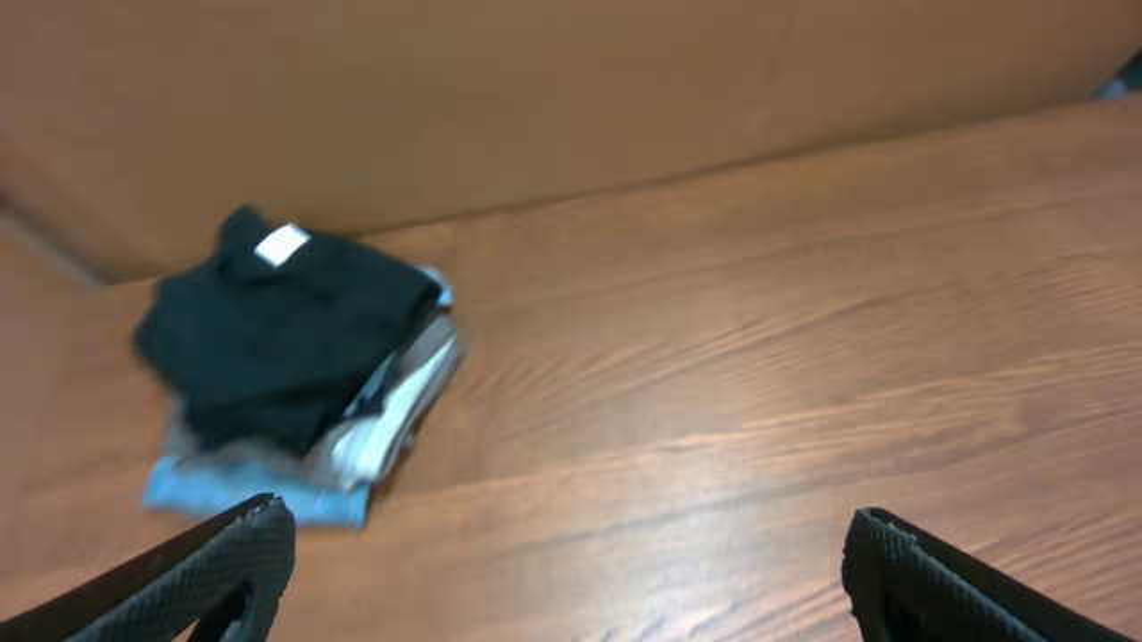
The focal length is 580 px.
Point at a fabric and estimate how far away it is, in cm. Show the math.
Location: (263, 337)
Endpoints: (189, 421), (347, 240)
Apparent span = sqrt((347 - 189)^2 + (421 - 240)^2) = 240 px
True span: about 21.6 cm
Distance = focal length * true span / apparent span = 580 * 21.6 / 240 = 52.2 cm
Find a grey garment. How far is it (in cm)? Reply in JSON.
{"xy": [327, 469], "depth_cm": 53.8}
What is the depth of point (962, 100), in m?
0.83
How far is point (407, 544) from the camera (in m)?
0.57
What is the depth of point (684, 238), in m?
0.77
